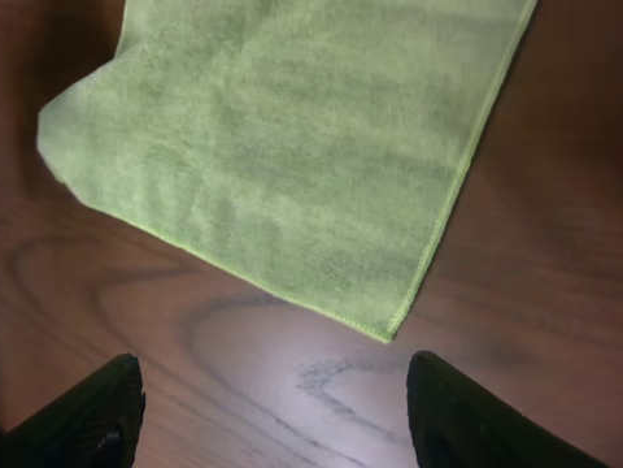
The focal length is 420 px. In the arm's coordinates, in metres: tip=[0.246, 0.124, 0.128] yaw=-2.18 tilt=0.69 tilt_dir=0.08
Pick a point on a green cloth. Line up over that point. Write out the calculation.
Green cloth: pixel (268, 135)
Where the gripper would land: (396, 320)
Error right in the image ≈ -0.074 m
Error up in the image ≈ 0.107 m
Image right, in the arm's axes = (cos(yaw), sin(yaw)) = (cos(-2.18), sin(-2.18)) = (-0.572, -0.820)
Image up, in the arm's axes = (-sin(yaw), cos(yaw)) = (0.820, -0.572)
Move = error right × image right + error up × image up = -0.074 × (-0.572, -0.820) + 0.107 × (0.820, -0.572) = (0.130, -0.001) m
New position = tip + move = (0.246, 0.124) + (0.130, -0.001) = (0.376, 0.123) m
Length of the move = √(0.130² + (-0.001)²) = 0.130 m
Lined up already (within 0.02 m)? 0.130 ≥ 0.02, so no
